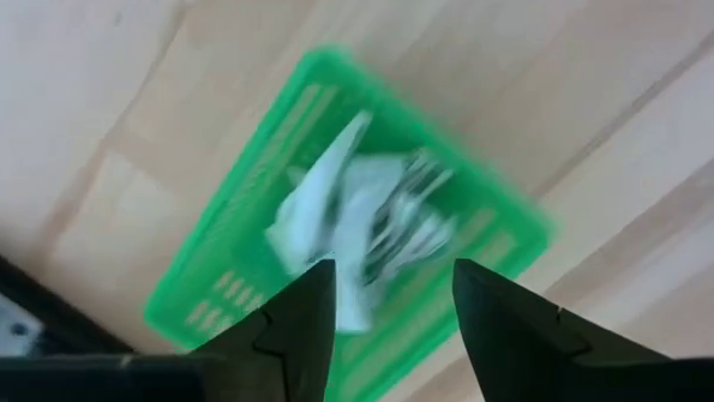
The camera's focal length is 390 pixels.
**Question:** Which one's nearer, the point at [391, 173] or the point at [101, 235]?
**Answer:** point at [391, 173]

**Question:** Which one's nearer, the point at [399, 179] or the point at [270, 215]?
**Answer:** point at [399, 179]

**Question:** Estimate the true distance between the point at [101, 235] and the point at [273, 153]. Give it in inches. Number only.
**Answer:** 5.7

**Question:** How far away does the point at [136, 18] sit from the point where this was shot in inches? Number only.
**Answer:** 7.4

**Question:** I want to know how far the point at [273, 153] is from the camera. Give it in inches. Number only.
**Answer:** 6.6

